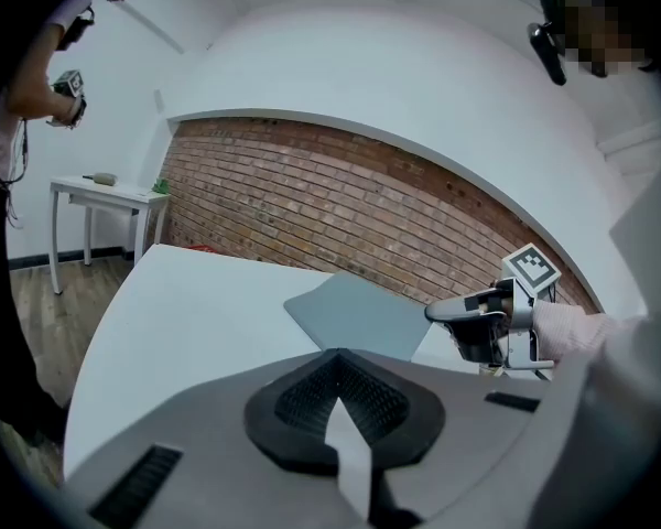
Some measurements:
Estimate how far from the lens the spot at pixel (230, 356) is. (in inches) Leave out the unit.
6.3

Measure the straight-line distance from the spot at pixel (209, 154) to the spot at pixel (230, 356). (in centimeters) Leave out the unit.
141.8

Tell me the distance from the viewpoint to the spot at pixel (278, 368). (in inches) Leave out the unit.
3.3

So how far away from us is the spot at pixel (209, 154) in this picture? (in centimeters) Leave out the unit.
93.1

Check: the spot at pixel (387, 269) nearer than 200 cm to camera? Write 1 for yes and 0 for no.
1

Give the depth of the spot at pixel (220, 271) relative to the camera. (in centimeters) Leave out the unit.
33.1

